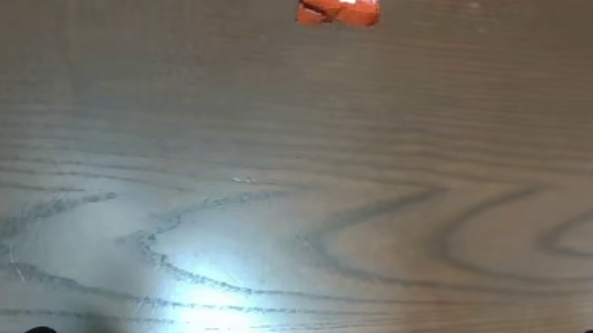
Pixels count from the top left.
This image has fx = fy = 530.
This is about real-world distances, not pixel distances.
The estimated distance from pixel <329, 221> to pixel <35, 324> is 0.202m.
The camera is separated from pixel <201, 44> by 0.325m.
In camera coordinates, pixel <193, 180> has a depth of 0.343m.
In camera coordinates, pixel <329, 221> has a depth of 0.369m.
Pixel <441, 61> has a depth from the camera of 0.360m.
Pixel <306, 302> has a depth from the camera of 0.380m.
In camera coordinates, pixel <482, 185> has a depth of 0.388m.
